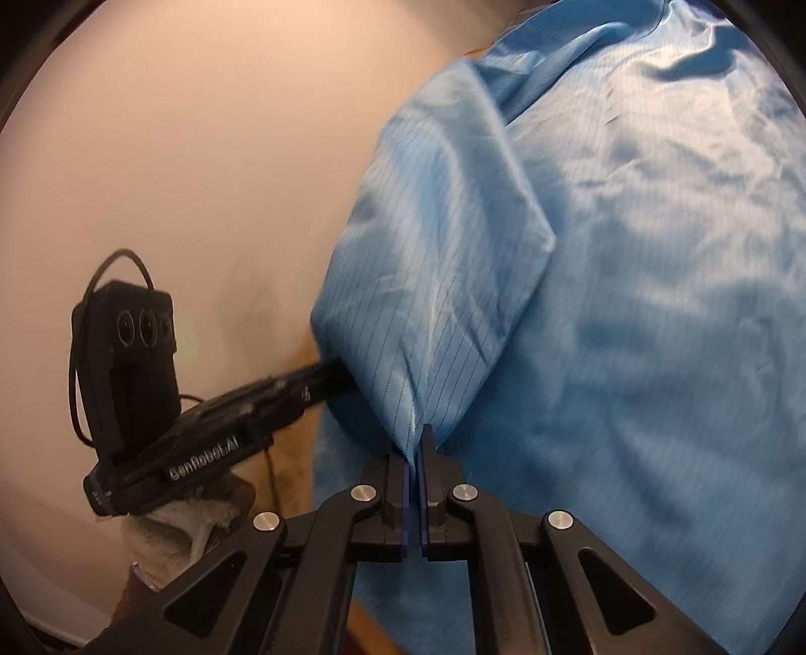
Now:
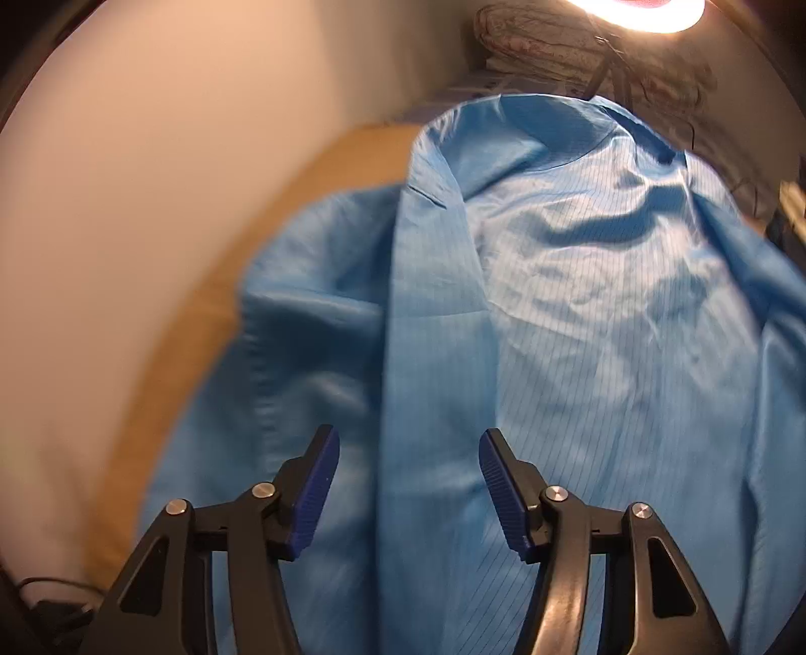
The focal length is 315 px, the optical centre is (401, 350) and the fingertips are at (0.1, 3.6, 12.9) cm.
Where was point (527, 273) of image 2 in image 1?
[656, 102]
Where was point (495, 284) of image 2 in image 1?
[635, 114]
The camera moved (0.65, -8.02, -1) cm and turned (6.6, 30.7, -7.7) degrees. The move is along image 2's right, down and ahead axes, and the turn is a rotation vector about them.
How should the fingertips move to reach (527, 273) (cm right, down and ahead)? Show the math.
Match in image 1: (656, 102)
Lens distortion: too large to triangulate
Depth by eye ≈ 20.6 cm
Right of the camera ≈ 8.9 cm
Down from the camera ≈ -5.5 cm
From the fingertips = (right, down, depth) − fingertips = (8.9, -5.5, 20.6) − (0.1, 3.6, 12.9) = (8.8, -9.1, 7.7) cm
Is that point where the fingertips would close? no
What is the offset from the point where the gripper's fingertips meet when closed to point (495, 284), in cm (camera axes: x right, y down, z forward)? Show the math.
Match in image 1: (635, 114)
Lens distortion: too large to triangulate
Depth by eye ≈ 20.6 cm
Right of the camera ≈ 6.4 cm
Down from the camera ≈ -4.5 cm
From the fingertips = (right, down, depth) − fingertips = (6.4, -4.5, 20.6) − (0.1, 3.6, 12.9) = (6.3, -8.1, 7.7) cm
Is that point where the fingertips would close? no
